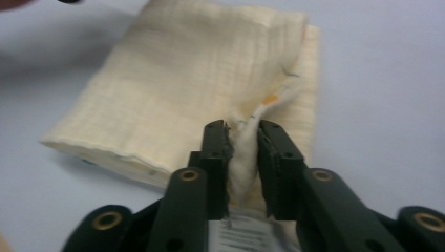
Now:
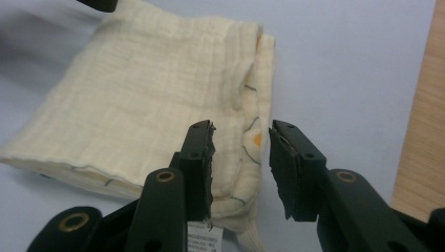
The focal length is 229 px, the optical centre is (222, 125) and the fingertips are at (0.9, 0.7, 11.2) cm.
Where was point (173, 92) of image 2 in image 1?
[214, 83]
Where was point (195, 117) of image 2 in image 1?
[235, 109]
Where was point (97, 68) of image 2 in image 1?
[139, 55]
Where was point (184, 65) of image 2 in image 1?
[225, 55]
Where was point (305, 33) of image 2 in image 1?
[352, 23]
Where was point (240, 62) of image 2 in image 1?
[284, 53]
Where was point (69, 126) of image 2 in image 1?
[114, 113]
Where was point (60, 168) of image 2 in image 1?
[105, 155]
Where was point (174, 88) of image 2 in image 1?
[215, 79]
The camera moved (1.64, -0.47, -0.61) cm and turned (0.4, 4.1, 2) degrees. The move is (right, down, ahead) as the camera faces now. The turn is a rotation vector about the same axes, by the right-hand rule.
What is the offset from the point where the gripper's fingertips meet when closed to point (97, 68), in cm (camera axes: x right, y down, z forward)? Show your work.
Match in image 1: (139, 55)
Lens distortion: small
Without the rotation = (139, 55) rotated by (-0.4, -4.1, -2) degrees = (118, 58)
Shift in x = 118 - 97 = 21 px
Pixels from centre = 118 - 222 = -104 px
Depth = (focal length × move right - pixels from centre × move ahead) / shift = (229 × 1.64 - (-104) × (-0.61)) / 21 = (375.56 - 63.44) / 21 = 312.12 / 21 = 14.9 cm
Right of the camera = (x - centre x) × depth / focal length = (97 - 222) × 14.9 / 229 = -8.1 cm
Down from the camera = (y - centre y) × depth / focal length = (68 - 125) × 14.9 / 229 = -3.7 cm
From the fingertips = (right, down, depth) - fingertips = (-8.1, -3.7, 14.9) - (0.9, 0.7, 11.2) = (-9.0, -4.4, 3.7) cm
Is that point where the fingertips would close? no
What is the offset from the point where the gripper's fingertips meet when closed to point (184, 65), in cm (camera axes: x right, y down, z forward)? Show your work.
Match in image 1: (225, 55)
Lens distortion: small
Without the rotation = (225, 55) rotated by (-0.4, -4.1, -2) degrees = (206, 57)
Shift in x = 206 - 184 = 22 px
Pixels from centre = 206 - 222 = -16 px
Depth = (focal length × move right - pixels from centre × move ahead) / shift = (229 × 1.64 - (-16) × (-0.61)) / 22 = (375.56 - 9.76) / 22 = 365.8 / 22 = 16.6 cm
Right of the camera = (x - centre x) × depth / focal length = (184 - 222) × 16.6 / 229 = -2.8 cm
Down from the camera = (y - centre y) × depth / focal length = (65 - 125) × 16.6 / 229 = -4.3 cm
From the fingertips = (right, down, depth) - fingertips = (-2.8, -4.3, 16.6) - (0.9, 0.7, 11.2) = (-3.7, -5.0, 5.4) cm
Is that point where the fingertips would close? no
